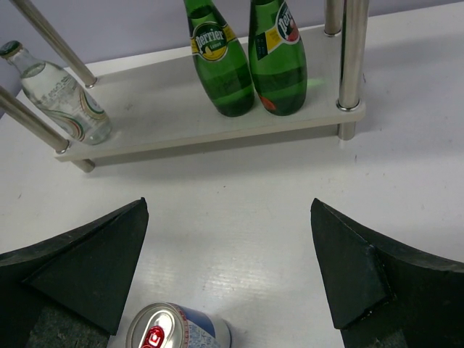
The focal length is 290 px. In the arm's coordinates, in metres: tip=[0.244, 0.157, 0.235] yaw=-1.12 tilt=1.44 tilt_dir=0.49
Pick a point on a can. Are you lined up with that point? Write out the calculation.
Can: at (164, 324)
Where the gripper would land if lowered vertically: (291, 287)
Error right in the image ≈ -0.085 m
Error up in the image ≈ -0.047 m
Image right, in the arm's axes = (cos(yaw), sin(yaw)) = (cos(-1.12), sin(-1.12)) = (0.436, -0.900)
Image up, in the arm's axes = (-sin(yaw), cos(yaw)) = (0.900, 0.436)
Move = error right * image right + error up * image up = -0.085 * (0.436, -0.900) + (-0.047) * (0.900, 0.436) = (-0.079, 0.056) m
New position = tip + move = (0.244, 0.157) + (-0.079, 0.056) = (0.165, 0.213) m
Distance to move = sqrt((-0.079)^2 + 0.056^2) = 0.097 m
Lined up (within 0.02 m)? 0.097 >= 0.02, so no
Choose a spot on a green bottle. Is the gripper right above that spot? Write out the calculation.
Green bottle: at (276, 50)
Where the gripper would land if lowered vertically: (291, 287)
Error right in the image ≈ 0.028 m (as if seen from straight overhead; perspective puts the point's pixel left of the landing spot)
Error up in the image ≈ 0.210 m
Image right, in the arm's axes = (cos(yaw), sin(yaw)) = (cos(-1.12), sin(-1.12)) = (0.436, -0.900)
Image up, in the arm's axes = (-sin(yaw), cos(yaw)) = (0.900, 0.436)
Move = error right * image right + error up * image up = 0.028 * (0.436, -0.900) + 0.210 * (0.900, 0.436) = (0.201, 0.066) m
New position = tip + move = (0.244, 0.157) + (0.201, 0.066) = (0.445, 0.223) m
Distance to move = sqrt(0.201^2 + 0.066^2) = 0.212 m
Lined up (within 0.02 m)? 0.212 >= 0.02, so no
